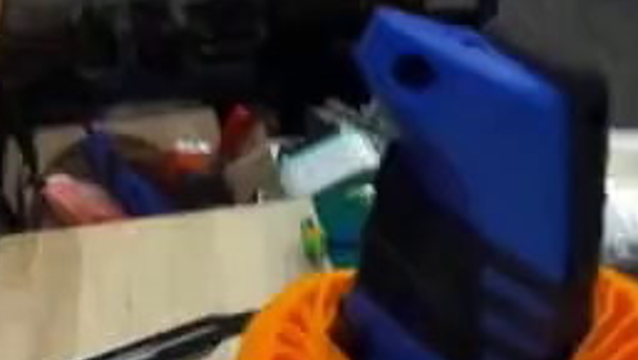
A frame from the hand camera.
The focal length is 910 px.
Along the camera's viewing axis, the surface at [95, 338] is 0.87 meters out.
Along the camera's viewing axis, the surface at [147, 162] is 1.21 meters out.
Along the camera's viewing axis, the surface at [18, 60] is 2.91 meters out.
